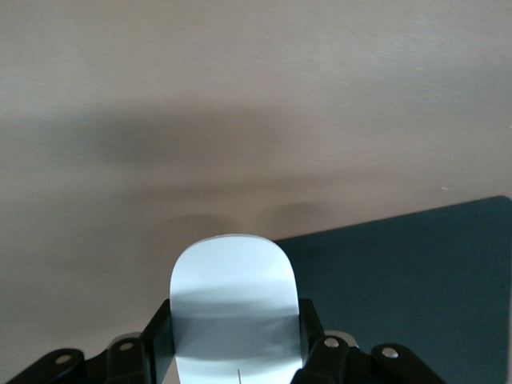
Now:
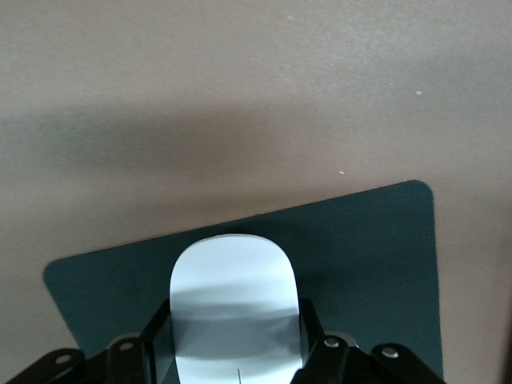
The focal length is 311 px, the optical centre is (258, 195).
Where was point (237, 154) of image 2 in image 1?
[362, 171]
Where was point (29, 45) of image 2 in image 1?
[212, 84]
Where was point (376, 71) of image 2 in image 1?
[480, 109]
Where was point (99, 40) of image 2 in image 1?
[267, 81]
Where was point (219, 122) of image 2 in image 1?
[352, 146]
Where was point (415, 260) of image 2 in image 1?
[495, 260]
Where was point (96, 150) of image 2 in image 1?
[250, 166]
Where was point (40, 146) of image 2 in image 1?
[206, 162]
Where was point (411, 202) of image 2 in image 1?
[496, 213]
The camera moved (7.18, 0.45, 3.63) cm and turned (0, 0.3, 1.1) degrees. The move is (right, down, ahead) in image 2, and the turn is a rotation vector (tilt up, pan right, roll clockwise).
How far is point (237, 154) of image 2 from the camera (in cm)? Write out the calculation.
Match in image 1: (362, 171)
Lens distortion: small
With the camera's turn undone = (362, 171) rotated by (0, -0.3, -1.1) degrees = (360, 169)
Disparity in x = 360 - 237 = 123 px
Pixels from centre = 360 - 258 = 102 px
Depth = (focal length × move right - pixels from centre × move ahead) / disparity = (311 × 7.18 - 102 × 3.63) / 123 = (2232.98 - 370.26) / 123 = 1862.72 / 123 = 15.1 cm
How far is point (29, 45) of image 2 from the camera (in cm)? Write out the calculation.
Match in image 1: (212, 84)
Lens distortion: small
With the camera's turn undone = (212, 84) rotated by (0, -0.3, -1.1) degrees = (208, 85)
Disparity in x = 208 - 29 = 179 px
Pixels from centre = 208 - 258 = -50 px
Depth = (focal length × move right - pixels from centre × move ahead) / disparity = (311 × 7.18 - (-50) × 3.63) / 179 = (2232.98 - (-181.5)) / 179 = 2414.48 / 179 = 13.5 cm
